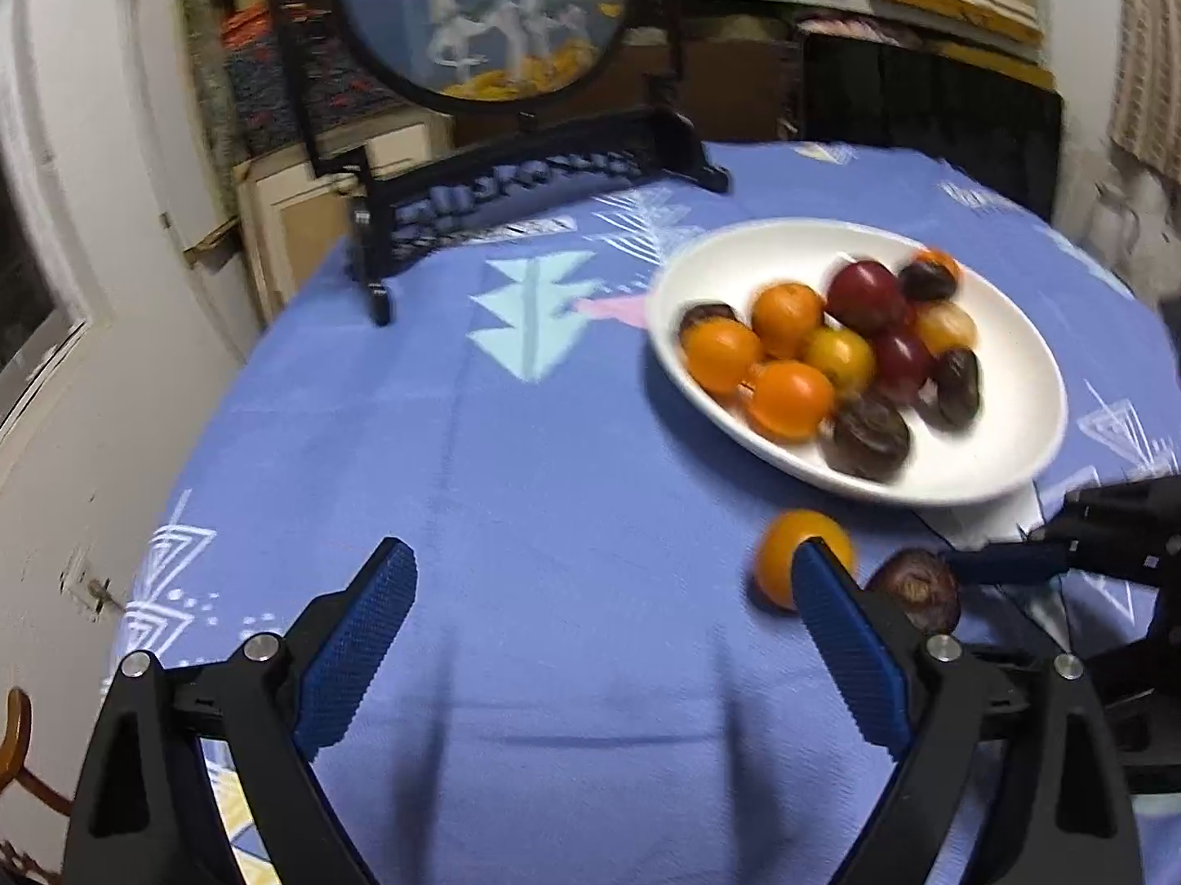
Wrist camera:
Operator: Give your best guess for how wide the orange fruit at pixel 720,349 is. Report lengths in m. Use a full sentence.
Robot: The width across the orange fruit at pixel 720,349 works out to 0.034 m.
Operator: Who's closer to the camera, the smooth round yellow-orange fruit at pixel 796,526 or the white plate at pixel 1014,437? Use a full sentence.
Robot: In this photo, of the smooth round yellow-orange fruit at pixel 796,526 and the white plate at pixel 1014,437, the one closer to the camera is the smooth round yellow-orange fruit.
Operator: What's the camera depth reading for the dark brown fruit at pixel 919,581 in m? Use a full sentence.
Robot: The camera is separated from the dark brown fruit at pixel 919,581 by 0.148 m.
